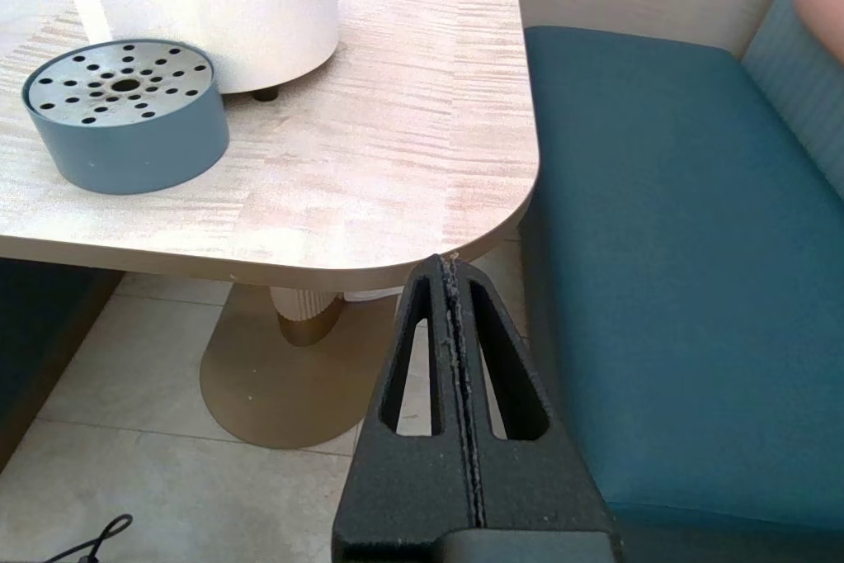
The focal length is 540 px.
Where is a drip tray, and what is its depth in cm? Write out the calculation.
Position in the image: (129, 115)
Edges: (42, 139), (219, 92)
Span in pixels = √((219 - 42)² + (139 - 92)²) = 183 px
True span ≈ 11.4 cm
Distance = focal length × true span / span in pixels = 540 × 11.4 / 183 = 33.6 cm
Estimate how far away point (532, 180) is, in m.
0.384
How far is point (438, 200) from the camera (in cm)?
36.4
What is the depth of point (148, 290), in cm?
126.3
